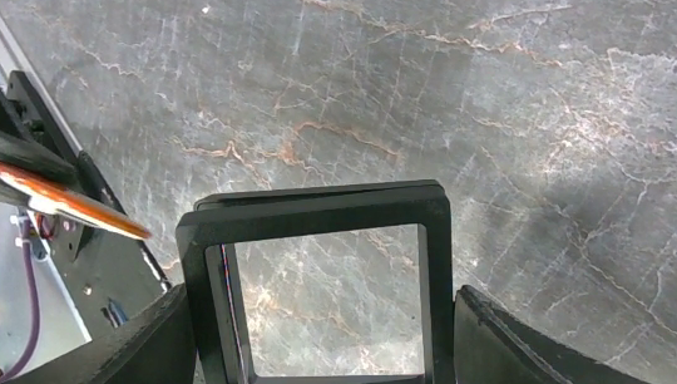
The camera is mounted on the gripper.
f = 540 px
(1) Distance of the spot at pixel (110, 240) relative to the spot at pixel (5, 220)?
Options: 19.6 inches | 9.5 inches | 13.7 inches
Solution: 9.5 inches
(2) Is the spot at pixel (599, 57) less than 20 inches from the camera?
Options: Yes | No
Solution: Yes
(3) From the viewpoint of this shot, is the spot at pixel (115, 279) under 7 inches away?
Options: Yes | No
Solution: No
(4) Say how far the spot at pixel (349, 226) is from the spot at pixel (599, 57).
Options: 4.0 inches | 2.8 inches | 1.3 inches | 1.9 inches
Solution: 4.0 inches
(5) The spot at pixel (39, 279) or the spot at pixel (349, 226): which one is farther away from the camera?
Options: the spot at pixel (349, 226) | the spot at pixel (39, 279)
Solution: the spot at pixel (39, 279)
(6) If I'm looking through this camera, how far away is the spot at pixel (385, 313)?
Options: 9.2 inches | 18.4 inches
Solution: 9.2 inches
